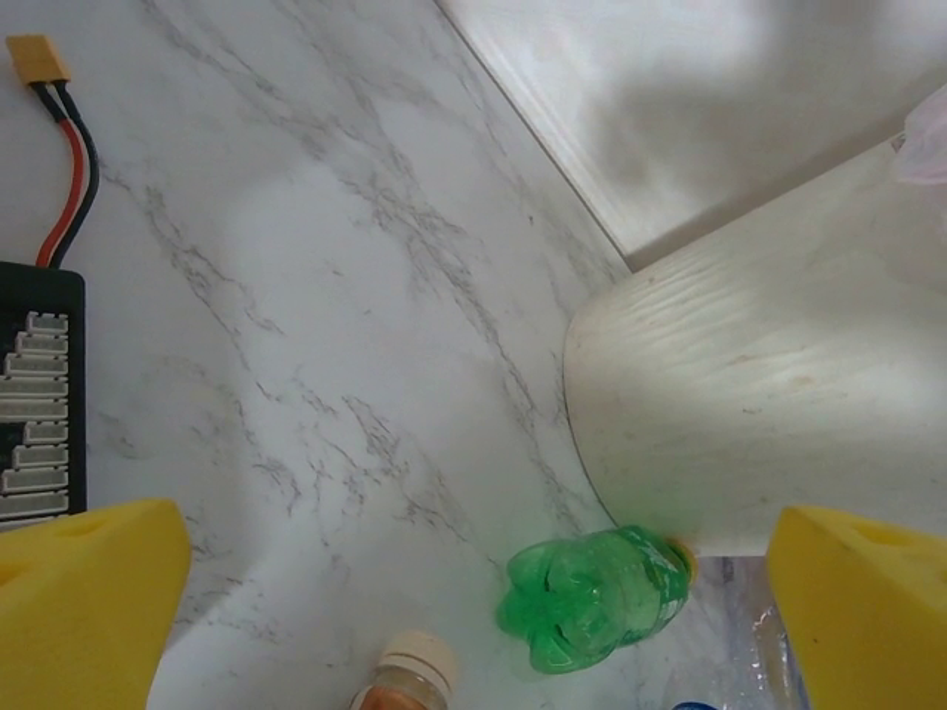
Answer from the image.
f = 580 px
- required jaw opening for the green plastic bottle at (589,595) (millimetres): 55
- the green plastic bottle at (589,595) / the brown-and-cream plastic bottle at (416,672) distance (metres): 0.093
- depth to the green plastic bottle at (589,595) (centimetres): 27.4
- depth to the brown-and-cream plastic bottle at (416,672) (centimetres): 22.2
